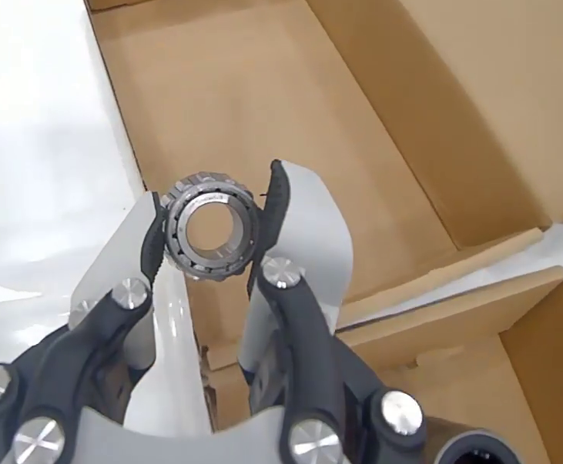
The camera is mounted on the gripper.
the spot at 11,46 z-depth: 26.0 cm.
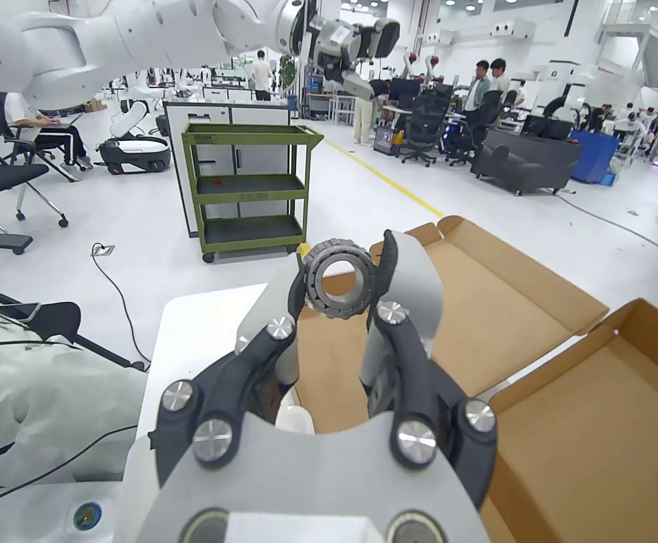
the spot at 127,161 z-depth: 257.4 cm.
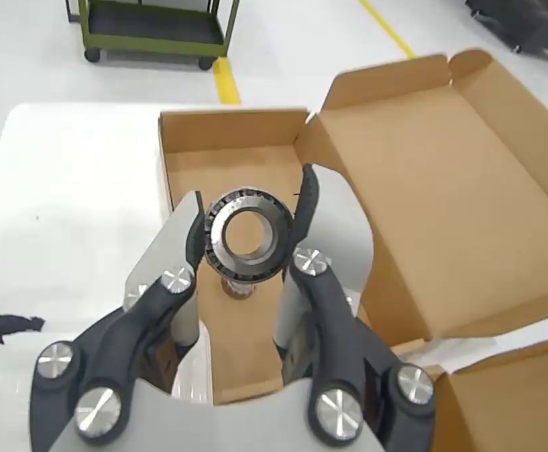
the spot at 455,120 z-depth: 43.4 cm.
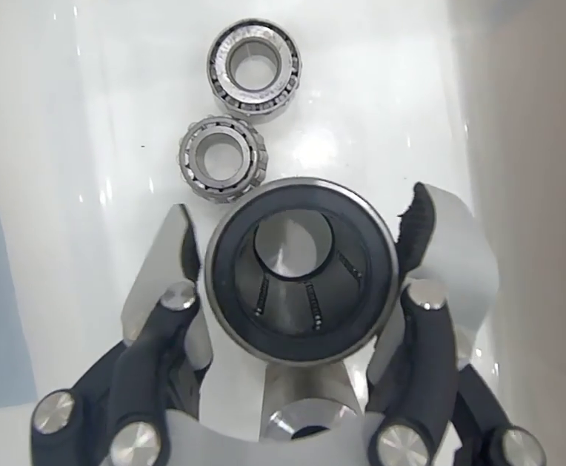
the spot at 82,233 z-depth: 16.3 cm.
